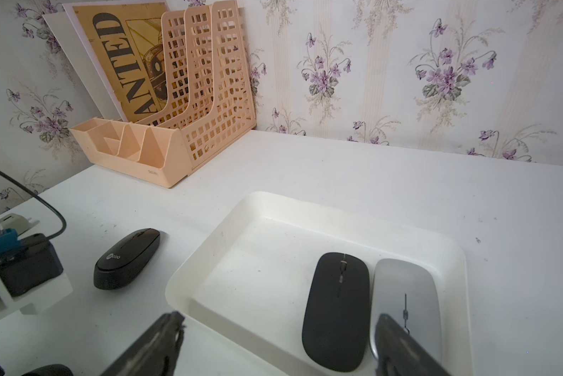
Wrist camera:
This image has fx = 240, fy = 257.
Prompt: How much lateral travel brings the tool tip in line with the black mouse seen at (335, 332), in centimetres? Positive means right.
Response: 5.9

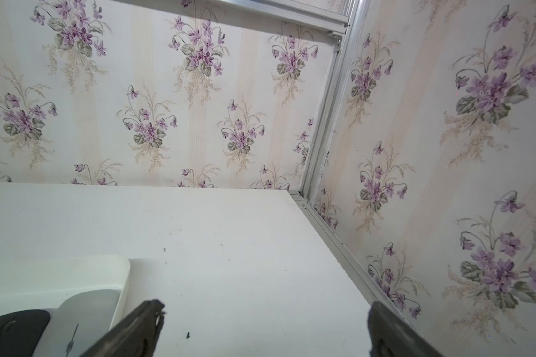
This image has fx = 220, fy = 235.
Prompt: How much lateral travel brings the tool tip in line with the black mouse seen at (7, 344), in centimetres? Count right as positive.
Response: -22.6

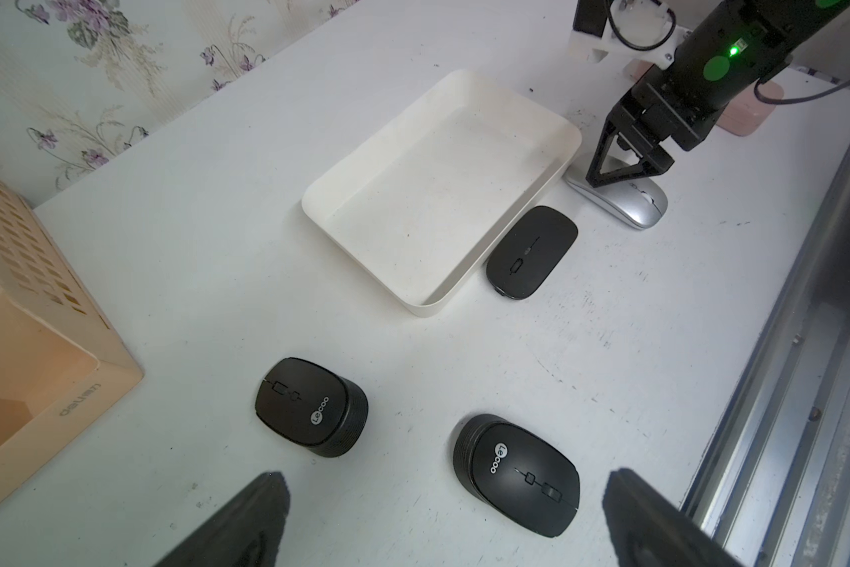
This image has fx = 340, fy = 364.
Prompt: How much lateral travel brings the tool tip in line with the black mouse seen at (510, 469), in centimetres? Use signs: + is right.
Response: 4.7

